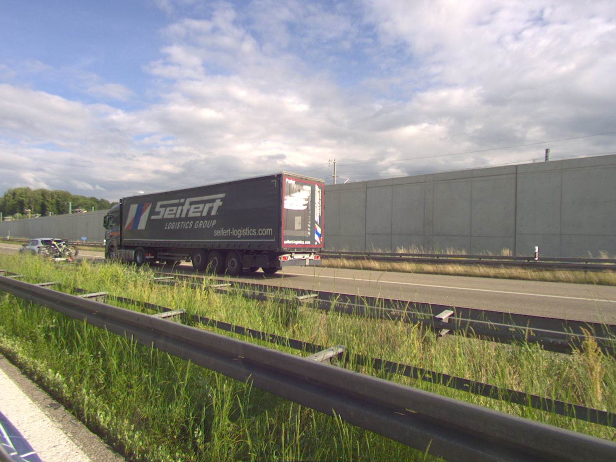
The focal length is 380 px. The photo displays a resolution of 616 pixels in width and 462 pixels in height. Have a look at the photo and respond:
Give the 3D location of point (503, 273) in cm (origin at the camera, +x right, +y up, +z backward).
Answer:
(843, -178, -1679)

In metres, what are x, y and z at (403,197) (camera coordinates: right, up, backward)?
(6.59, 2.25, -26.68)

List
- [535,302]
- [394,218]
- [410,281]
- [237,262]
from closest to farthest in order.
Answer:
[535,302]
[410,281]
[237,262]
[394,218]

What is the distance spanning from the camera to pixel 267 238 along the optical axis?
48.1 feet

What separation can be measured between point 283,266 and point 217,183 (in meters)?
5.24

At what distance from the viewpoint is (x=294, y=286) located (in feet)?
41.9

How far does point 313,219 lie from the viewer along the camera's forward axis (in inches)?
519

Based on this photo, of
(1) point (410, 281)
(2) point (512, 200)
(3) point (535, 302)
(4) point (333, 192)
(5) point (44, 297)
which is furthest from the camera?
(2) point (512, 200)

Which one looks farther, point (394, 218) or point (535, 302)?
point (394, 218)

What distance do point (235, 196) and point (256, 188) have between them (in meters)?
1.41

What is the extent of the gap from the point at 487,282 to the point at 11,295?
14496 mm

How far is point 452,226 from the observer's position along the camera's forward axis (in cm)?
2446

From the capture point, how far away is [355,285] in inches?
520

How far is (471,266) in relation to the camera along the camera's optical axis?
1748 cm

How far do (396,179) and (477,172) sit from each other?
17.7 feet

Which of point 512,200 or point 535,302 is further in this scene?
point 512,200

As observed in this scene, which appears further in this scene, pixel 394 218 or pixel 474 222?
pixel 394 218

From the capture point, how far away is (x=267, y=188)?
48.1ft

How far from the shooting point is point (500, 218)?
74.3ft

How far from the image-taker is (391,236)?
89.5 feet

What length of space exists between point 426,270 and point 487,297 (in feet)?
28.0

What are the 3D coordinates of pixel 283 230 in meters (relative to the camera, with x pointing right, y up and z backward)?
(-0.93, 0.01, -14.10)

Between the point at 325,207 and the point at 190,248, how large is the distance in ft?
27.6
